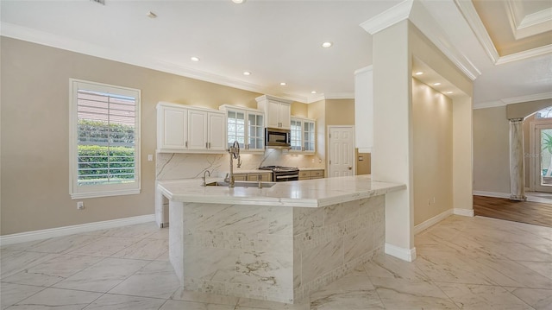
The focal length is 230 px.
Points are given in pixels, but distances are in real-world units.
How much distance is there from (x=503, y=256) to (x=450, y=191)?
2.11 meters

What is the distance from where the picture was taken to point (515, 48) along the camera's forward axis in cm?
378

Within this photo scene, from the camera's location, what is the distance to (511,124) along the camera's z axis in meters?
6.32

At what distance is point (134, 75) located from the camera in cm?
404

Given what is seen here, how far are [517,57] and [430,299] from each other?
460cm

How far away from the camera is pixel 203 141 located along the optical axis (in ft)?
14.5

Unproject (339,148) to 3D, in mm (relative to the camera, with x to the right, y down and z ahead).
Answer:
(1763, -192, 6320)

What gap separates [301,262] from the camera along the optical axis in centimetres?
191

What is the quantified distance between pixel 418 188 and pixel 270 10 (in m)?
3.29

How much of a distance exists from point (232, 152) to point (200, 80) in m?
3.06

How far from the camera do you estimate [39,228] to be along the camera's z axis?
3279 mm

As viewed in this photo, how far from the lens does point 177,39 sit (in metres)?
3.43

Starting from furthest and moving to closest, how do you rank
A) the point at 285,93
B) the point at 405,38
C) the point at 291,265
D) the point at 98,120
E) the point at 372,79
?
the point at 285,93 → the point at 98,120 → the point at 372,79 → the point at 405,38 → the point at 291,265

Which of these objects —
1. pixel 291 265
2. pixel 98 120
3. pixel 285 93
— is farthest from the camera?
pixel 285 93

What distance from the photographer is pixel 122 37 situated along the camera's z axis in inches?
135

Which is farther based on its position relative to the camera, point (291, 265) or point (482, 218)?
point (482, 218)

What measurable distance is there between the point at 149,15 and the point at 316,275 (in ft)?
11.6

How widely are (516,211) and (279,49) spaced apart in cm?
605

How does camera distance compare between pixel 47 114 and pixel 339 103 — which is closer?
pixel 47 114

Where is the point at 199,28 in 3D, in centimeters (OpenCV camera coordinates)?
(-105, -174, 312)

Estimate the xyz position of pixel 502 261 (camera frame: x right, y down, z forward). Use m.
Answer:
(2.57, 1.21, 2.58)

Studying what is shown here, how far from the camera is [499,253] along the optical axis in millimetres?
2791

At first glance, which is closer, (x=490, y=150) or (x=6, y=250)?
(x=6, y=250)
